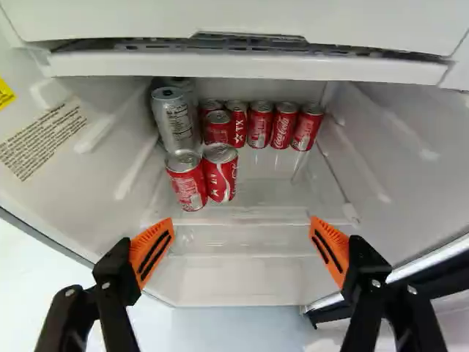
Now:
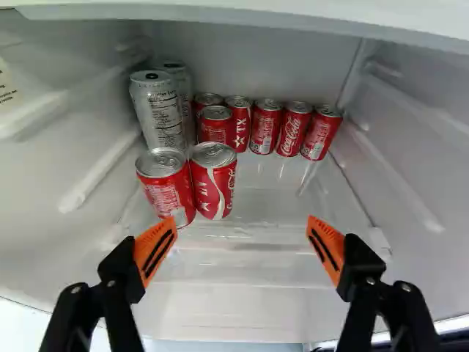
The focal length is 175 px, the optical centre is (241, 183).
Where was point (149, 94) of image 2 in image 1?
[166, 108]
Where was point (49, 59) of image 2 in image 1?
[102, 92]
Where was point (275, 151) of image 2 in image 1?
[269, 145]
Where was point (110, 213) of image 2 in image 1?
[143, 201]
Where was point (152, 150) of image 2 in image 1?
[175, 152]
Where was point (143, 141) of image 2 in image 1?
[161, 142]
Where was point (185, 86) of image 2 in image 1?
[192, 96]
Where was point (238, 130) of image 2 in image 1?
[237, 129]
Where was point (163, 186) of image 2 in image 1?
[185, 178]
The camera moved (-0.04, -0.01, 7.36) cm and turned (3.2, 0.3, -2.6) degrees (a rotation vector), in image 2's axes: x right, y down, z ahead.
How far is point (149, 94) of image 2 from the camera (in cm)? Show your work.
Same point in image 1: (166, 108)
Lens distortion: small
Corrected for the turn = (166, 108) rotated by (-3.2, -0.3, 2.6) degrees = (170, 116)
Parallax in y = 116 - 94 = 22 px
Pixels from centre = 116 - 183 = -67 px
Depth = (focal length * move down - pixels from centre * move ahead) / parallax = (175 * (-0.01) - (-67) * 7.36) / 22 = (-1.75 - (-493.12)) / 22 = 491.37 / 22 = 22.3 cm
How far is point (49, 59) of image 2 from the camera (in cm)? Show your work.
Same point in image 1: (102, 92)
Lens distortion: too large to triangulate
Estimated depth: about 14.3 cm
